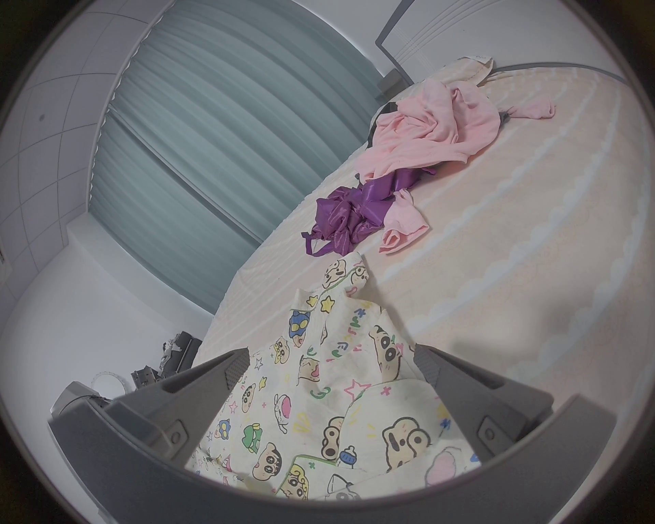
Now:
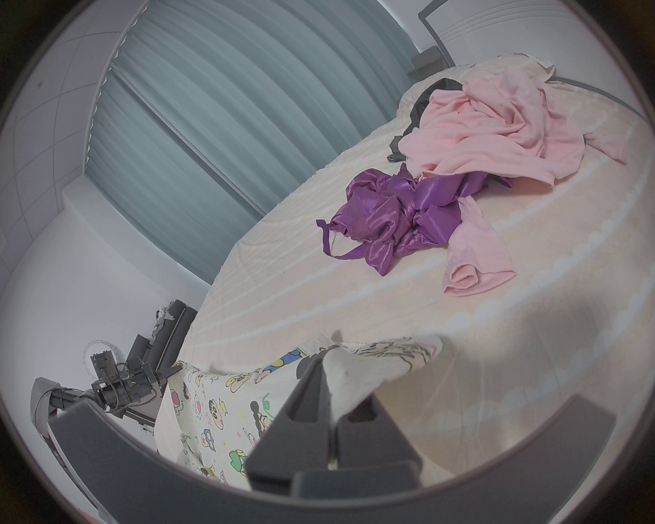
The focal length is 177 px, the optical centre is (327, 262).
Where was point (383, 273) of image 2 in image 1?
[344, 254]
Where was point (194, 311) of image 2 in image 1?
[200, 340]
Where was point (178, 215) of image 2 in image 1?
[180, 248]
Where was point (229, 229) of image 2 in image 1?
[229, 258]
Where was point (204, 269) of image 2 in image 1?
[207, 300]
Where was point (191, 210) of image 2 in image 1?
[193, 244]
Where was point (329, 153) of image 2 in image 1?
[314, 179]
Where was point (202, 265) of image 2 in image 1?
[205, 296]
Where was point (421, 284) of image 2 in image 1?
[369, 254]
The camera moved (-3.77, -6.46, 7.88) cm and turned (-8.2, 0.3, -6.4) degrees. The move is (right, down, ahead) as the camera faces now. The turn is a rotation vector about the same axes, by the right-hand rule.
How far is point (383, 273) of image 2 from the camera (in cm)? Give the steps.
Same point in image 1: (344, 254)
Lens distortion: small
Without the rotation = (344, 254) rotated by (8.2, -0.3, 6.4) degrees = (346, 230)
Disparity in y = 230 - 273 = -43 px
Pixels from centre = 230 - 262 = -32 px
Depth = (focal length · move down - pixels from centre · move ahead) / disparity = (177 · (-6.46) - (-32) · 7.88) / (-43) = (-1143.42 - (-252.16)) / (-43) = -891.26 / (-43) = 20.7 cm
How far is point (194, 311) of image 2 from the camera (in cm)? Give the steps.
Same point in image 1: (200, 340)
Lens distortion: too large to triangulate
Depth ≈ 193.4 cm
